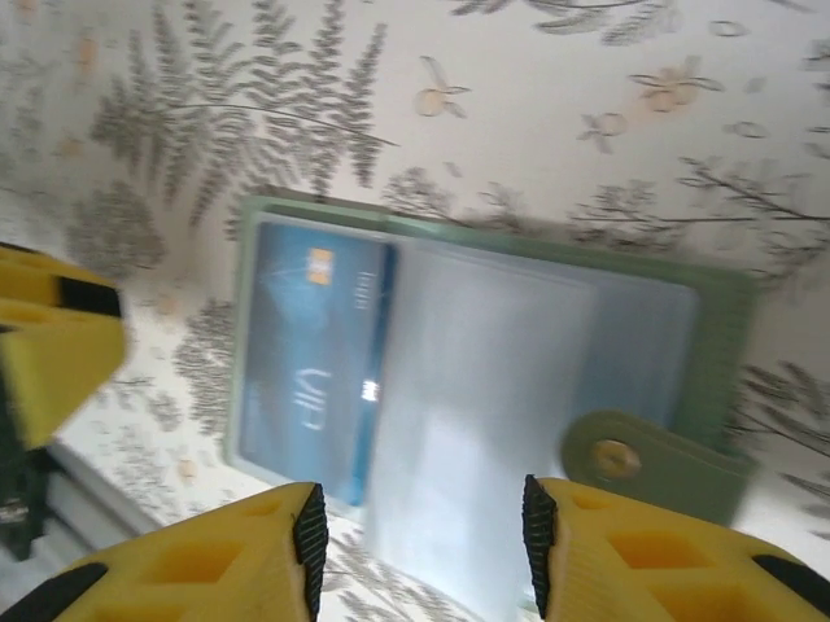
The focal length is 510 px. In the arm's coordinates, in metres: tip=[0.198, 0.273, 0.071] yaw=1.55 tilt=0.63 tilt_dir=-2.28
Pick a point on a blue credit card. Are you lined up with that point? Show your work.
Blue credit card: at (320, 297)
Going straight down, the gripper lands at: (523, 423)
Error right in the image ≈ -0.067 m
Error up in the image ≈ 0.036 m
Image right, in the arm's axes = (cos(yaw), sin(yaw)) = (cos(1.55), sin(1.55)) = (0.021, 1.000)
Image up, in the arm's axes = (-sin(yaw), cos(yaw)) = (-1.000, 0.021)
Move = error right × image right + error up × image up = -0.067 × (0.021, 1.000) + 0.036 × (-1.000, 0.021) = (-0.037, -0.066) m
Target = tip + move = (0.198, 0.273) + (-0.037, -0.066) = (0.161, 0.207) m
Length of the move = √((-0.037)² + (-0.066)²) = 0.076 m
Lined up (within 0.02 m)? 0.076 ≥ 0.02, so no
